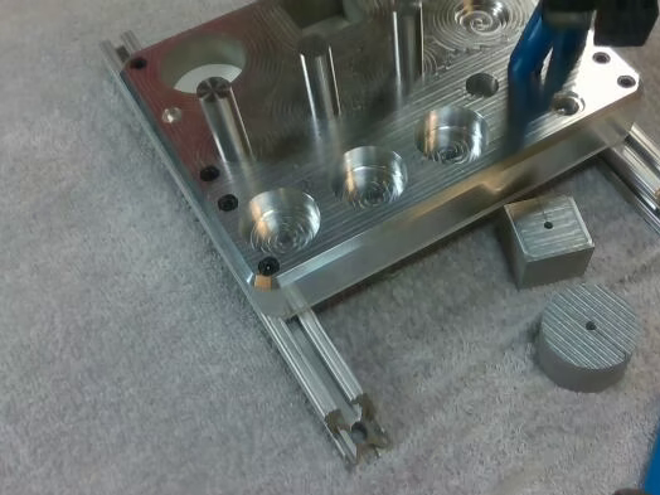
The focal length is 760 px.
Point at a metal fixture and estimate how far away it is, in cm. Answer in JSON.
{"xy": [648, 176], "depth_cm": 43.9}
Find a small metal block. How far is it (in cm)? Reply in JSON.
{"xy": [547, 239], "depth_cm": 41.1}
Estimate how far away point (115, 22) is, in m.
0.539
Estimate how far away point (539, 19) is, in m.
0.398
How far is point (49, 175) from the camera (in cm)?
47.4
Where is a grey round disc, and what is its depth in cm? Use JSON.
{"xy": [588, 326], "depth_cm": 38.6}
